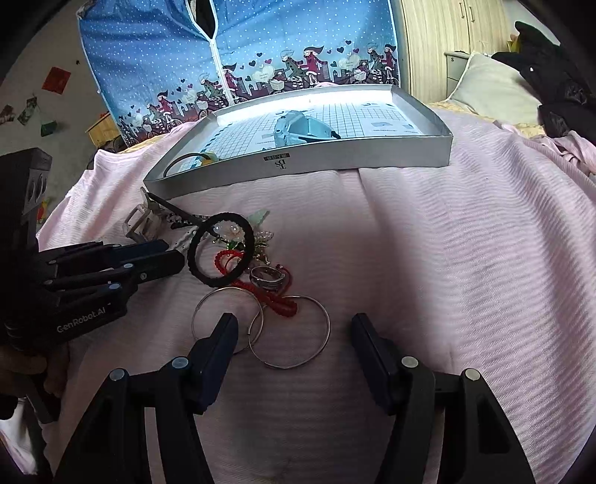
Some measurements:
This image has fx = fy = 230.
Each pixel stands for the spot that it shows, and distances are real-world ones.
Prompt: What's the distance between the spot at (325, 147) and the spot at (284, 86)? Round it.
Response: The distance is about 0.88 m.

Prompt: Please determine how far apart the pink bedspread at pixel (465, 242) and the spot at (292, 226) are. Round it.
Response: Just about 0.12 m.

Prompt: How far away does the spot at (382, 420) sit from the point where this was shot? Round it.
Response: I'd estimate 0.07 m.

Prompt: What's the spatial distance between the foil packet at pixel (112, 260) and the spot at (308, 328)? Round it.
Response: No foil packet in view, so I can't say.

